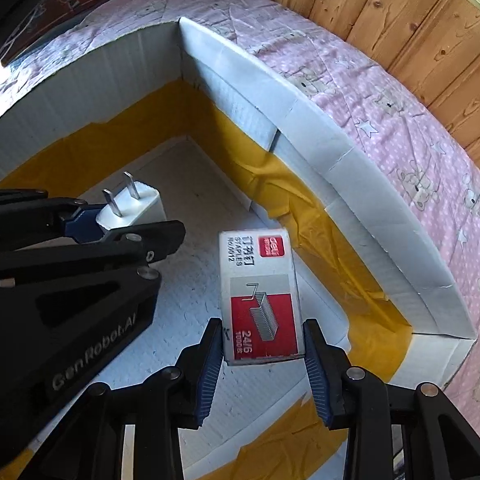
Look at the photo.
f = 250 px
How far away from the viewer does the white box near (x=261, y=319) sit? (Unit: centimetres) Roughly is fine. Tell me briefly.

The white box near (x=261, y=319) has a depth from the camera of 11 cm.

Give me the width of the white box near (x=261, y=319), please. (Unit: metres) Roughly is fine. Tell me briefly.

The estimated width of the white box near (x=261, y=319) is 0.04 m.

